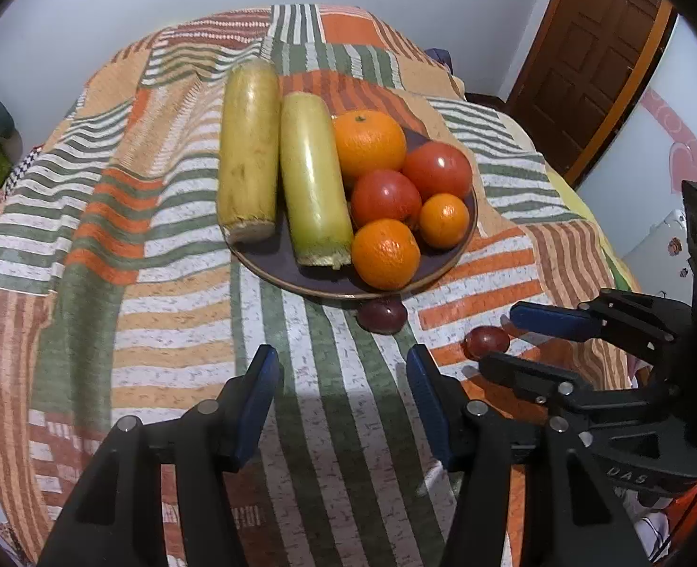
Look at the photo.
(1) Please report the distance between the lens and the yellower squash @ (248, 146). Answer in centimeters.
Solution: 13.6
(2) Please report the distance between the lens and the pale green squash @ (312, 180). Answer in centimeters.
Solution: 15.4
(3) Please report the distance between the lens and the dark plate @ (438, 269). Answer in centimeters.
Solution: 16.6
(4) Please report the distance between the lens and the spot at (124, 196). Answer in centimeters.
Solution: 18.4
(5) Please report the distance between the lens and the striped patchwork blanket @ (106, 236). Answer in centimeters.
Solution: 15.8
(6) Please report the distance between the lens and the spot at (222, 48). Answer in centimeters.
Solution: 30.8
